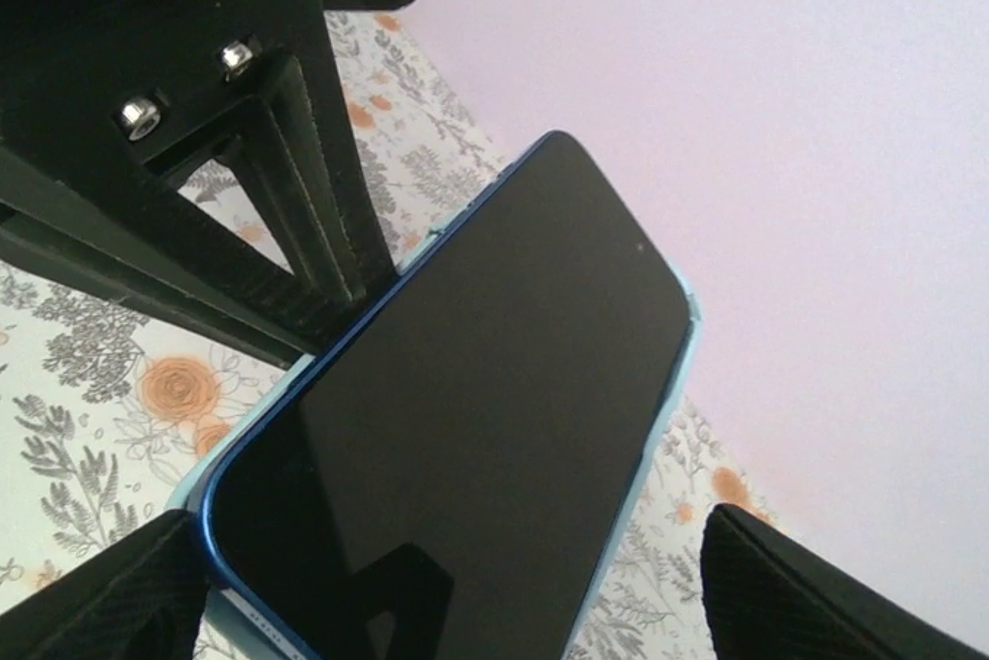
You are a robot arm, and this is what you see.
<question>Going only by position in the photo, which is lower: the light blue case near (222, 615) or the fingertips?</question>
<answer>the light blue case near (222, 615)</answer>
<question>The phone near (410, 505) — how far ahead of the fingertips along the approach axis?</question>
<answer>0.9 centimeters</answer>
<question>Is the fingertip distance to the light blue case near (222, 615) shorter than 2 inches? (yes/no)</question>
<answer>yes</answer>
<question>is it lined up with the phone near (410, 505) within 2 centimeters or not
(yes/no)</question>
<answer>yes</answer>
